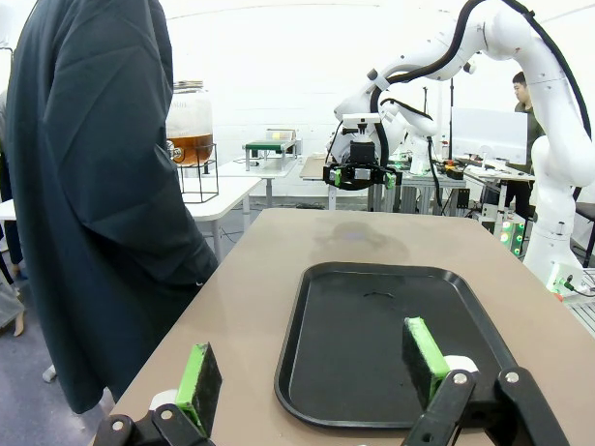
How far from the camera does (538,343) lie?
36.4 centimetres

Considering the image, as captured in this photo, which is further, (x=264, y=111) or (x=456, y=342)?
(x=264, y=111)

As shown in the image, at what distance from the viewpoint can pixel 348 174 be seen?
716 millimetres

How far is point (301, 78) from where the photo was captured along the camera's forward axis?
3.581 m

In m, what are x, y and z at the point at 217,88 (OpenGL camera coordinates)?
(-0.896, 1.509, -3.662)

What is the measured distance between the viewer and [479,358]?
13.81 inches

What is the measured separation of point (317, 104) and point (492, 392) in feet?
12.528

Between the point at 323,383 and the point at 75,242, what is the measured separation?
382mm

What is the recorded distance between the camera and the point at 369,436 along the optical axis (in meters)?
0.264

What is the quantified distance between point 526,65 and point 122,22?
0.753m

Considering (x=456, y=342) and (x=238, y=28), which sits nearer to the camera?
(x=456, y=342)

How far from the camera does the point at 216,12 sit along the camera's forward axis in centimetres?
337.4

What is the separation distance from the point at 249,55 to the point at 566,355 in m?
3.877

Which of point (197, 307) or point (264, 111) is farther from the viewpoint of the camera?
point (264, 111)

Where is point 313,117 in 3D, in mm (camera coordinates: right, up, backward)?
(179, 1149, -3701)

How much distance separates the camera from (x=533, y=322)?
409mm

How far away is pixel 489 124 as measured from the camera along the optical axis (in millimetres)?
2115

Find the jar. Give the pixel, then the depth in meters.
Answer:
(190, 138), 0.983 meters
